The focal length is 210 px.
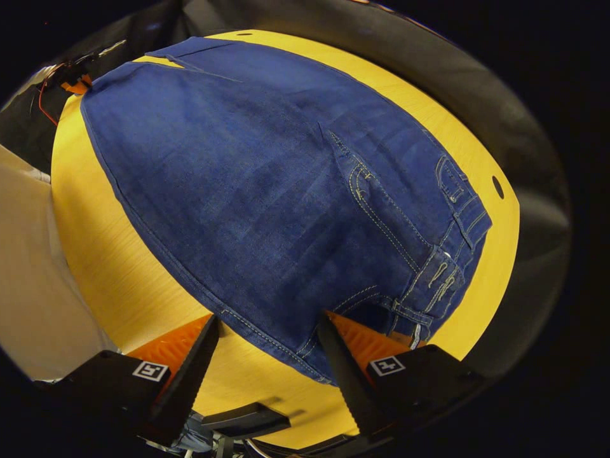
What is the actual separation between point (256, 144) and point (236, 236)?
0.102m

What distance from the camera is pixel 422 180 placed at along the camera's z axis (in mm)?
213

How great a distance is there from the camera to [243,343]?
0.138 m

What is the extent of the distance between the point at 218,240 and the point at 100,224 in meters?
0.136

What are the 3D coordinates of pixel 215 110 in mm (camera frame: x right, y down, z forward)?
(-90, -152, 176)

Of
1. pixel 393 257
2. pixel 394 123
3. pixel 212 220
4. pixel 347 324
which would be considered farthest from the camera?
pixel 394 123

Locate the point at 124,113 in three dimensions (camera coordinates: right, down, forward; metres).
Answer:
(-0.233, -0.190, 0.150)

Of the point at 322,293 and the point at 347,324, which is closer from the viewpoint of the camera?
the point at 347,324

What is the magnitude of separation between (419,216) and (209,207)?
0.682 feet

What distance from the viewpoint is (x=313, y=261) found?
0.531 feet

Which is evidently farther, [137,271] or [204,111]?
[204,111]

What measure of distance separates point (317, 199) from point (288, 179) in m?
0.031

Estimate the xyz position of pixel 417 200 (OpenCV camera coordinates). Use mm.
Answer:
(128, -36, 203)

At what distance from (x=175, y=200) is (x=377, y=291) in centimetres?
19.8

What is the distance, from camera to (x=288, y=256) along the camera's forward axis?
15.7 centimetres

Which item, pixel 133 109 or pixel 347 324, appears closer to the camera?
pixel 347 324

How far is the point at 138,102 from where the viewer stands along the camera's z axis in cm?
15.8

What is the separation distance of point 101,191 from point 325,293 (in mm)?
255

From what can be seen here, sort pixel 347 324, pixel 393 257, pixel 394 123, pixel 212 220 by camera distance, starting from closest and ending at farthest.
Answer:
1. pixel 347 324
2. pixel 212 220
3. pixel 393 257
4. pixel 394 123

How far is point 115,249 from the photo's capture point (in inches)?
4.97

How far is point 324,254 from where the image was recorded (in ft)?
0.543

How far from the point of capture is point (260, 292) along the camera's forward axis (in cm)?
14.4

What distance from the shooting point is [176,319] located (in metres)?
0.128
